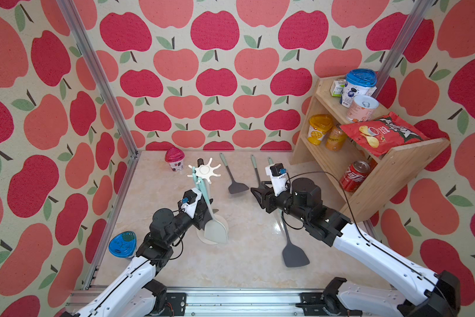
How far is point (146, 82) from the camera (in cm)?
96.7
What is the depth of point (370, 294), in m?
0.558
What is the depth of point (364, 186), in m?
0.692
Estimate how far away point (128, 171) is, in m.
1.209
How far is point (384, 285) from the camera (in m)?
0.799
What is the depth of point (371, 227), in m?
0.992
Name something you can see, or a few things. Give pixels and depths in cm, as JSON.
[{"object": "grey slotted utensil mint handle", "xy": [293, 256], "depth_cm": 88.3}, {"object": "blue lid yogurt tub", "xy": [358, 82], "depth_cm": 70.6}, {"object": "pink lid yogurt cup", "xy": [174, 156], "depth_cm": 107.2}, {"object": "red cola can", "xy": [353, 177], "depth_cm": 73.9}, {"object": "red chips bag", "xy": [376, 137], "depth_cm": 63.3}, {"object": "small green white carton", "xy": [338, 85], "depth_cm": 79.5}]
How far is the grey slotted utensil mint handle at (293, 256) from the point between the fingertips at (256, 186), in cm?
37.4
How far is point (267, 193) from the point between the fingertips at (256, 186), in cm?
8.9
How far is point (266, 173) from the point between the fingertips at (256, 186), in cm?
10.3
